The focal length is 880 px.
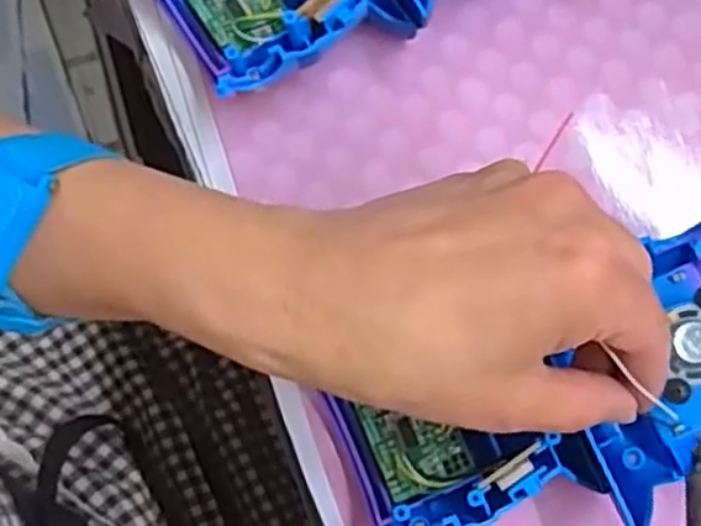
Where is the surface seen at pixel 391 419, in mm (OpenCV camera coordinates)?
(15, 54, 304)

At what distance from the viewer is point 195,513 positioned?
476mm

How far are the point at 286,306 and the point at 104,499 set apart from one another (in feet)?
0.77

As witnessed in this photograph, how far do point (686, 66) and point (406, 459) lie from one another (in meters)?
0.20

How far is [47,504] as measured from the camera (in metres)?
0.40

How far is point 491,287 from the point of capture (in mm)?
222

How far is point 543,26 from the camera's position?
14.04 inches

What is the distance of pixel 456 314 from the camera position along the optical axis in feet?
0.73

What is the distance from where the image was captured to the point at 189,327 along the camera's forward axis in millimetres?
238

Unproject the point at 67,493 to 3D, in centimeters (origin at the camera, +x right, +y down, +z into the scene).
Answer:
(-12.9, 10.6, 41.8)

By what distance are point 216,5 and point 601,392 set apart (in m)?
0.21

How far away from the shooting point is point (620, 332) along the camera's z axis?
233 millimetres

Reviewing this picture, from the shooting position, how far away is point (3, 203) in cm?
24.4

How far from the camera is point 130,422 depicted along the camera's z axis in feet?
1.62

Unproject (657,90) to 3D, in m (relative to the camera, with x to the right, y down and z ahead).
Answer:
(0.125, -0.070, 0.349)
